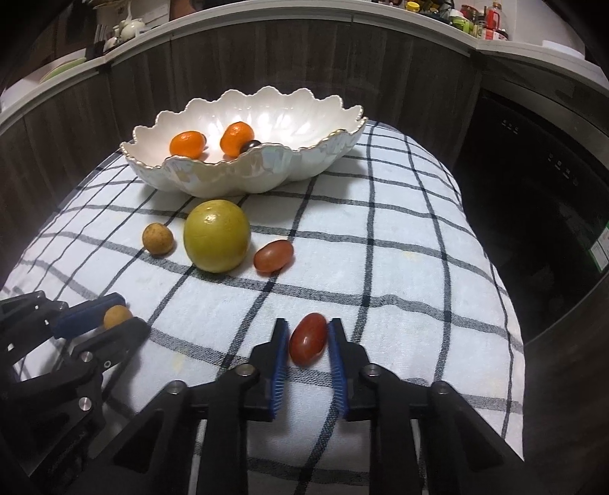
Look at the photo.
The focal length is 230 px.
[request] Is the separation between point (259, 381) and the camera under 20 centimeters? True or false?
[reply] True
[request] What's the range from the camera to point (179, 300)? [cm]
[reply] 13.7 centimeters from the camera.
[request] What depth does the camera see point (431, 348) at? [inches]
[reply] Looks like 4.7 inches.
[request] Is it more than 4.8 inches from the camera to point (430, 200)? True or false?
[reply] True
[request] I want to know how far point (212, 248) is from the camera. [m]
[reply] That's 0.133 meters.
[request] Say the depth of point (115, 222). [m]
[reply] It's 0.187 meters away.
